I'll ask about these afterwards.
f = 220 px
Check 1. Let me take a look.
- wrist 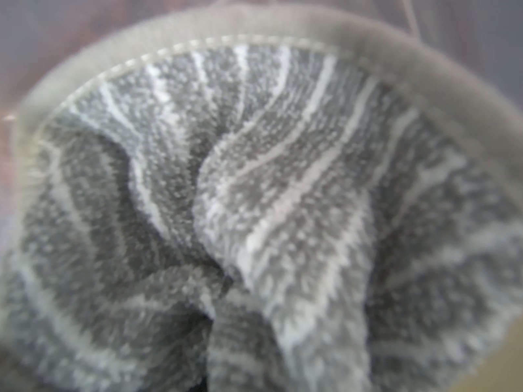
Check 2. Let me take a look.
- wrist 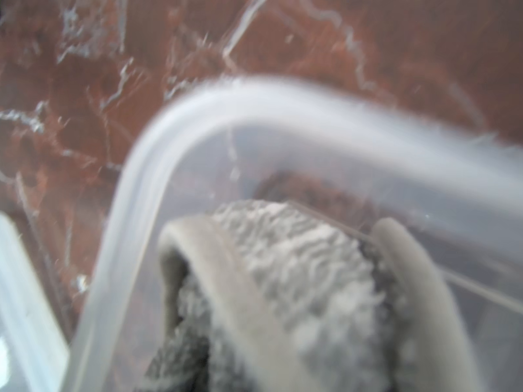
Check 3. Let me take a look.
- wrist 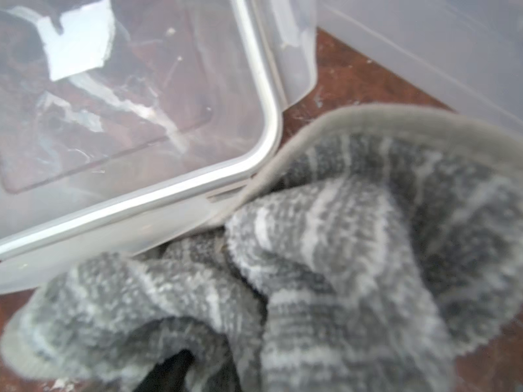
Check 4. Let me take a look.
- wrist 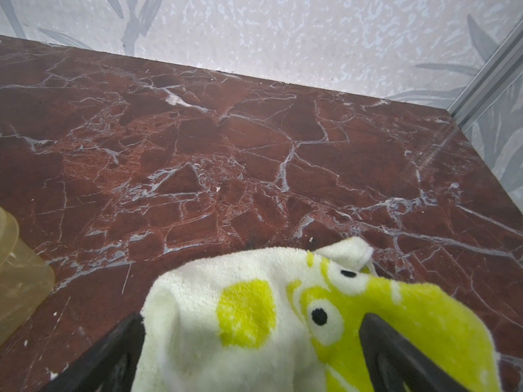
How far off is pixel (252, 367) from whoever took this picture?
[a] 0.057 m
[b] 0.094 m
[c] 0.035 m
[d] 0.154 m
[b]
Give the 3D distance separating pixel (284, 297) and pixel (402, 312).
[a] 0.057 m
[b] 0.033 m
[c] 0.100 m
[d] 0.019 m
[a]
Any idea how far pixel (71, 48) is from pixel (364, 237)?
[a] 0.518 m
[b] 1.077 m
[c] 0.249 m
[a]
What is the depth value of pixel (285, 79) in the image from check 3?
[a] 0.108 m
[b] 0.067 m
[a]
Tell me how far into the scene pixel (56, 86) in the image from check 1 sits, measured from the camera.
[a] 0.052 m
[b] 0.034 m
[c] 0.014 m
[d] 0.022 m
[a]
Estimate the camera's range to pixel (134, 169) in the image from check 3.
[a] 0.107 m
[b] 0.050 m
[a]
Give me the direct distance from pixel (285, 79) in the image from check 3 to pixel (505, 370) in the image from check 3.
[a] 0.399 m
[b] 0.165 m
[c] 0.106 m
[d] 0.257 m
[b]
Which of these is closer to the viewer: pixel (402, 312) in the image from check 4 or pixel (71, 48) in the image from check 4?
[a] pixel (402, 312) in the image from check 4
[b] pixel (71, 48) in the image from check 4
[a]
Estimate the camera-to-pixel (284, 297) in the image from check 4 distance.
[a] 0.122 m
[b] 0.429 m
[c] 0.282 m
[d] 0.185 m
[a]
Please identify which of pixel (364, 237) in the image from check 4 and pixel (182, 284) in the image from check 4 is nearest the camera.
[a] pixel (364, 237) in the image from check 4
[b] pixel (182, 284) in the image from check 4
[b]
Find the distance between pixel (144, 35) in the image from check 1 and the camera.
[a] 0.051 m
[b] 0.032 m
[a]
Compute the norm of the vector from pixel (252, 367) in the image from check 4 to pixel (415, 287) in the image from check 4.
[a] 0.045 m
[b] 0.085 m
[b]
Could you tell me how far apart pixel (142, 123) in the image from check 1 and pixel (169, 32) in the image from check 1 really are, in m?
0.022 m
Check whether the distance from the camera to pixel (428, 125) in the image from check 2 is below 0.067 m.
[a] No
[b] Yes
[a]
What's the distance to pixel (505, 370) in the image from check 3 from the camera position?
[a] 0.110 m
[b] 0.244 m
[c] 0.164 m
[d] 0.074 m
[a]
